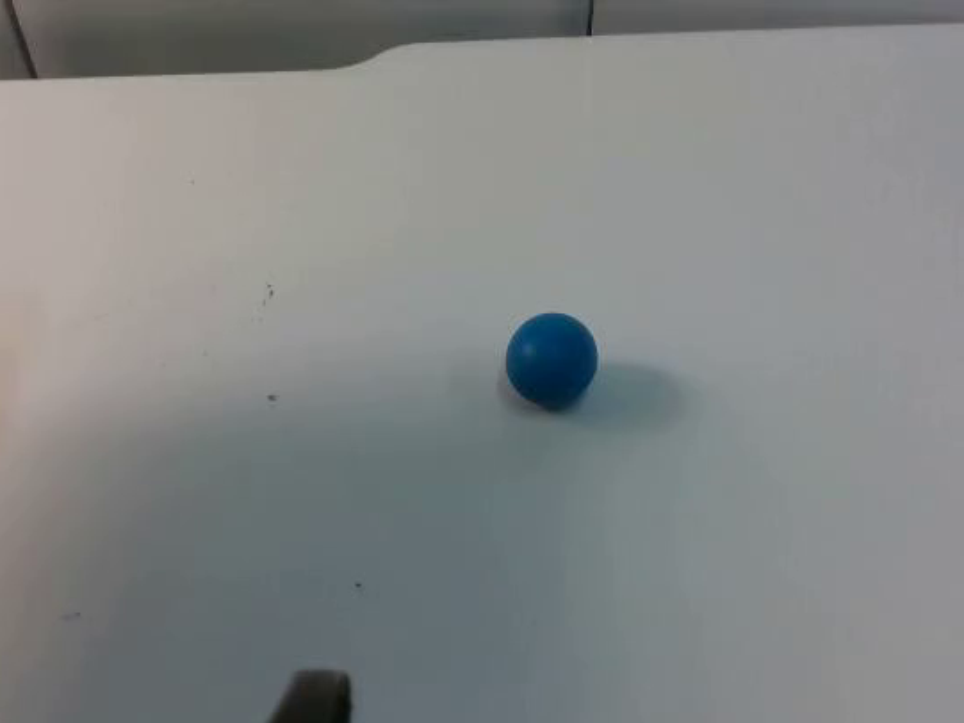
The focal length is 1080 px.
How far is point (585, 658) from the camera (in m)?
0.435
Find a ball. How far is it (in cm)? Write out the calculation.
Position in the image: (551, 358)
Edge pixels: (551, 314), (551, 412)
Size in pixels = 412 − 314 = 98 px
Actual size ≈ 4.7 cm
Depth = focal length × actual size ÷ size in pixels = 1080 × 4.7 ÷ 98 = 51.8 cm
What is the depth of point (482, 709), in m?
0.424
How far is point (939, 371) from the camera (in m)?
0.524
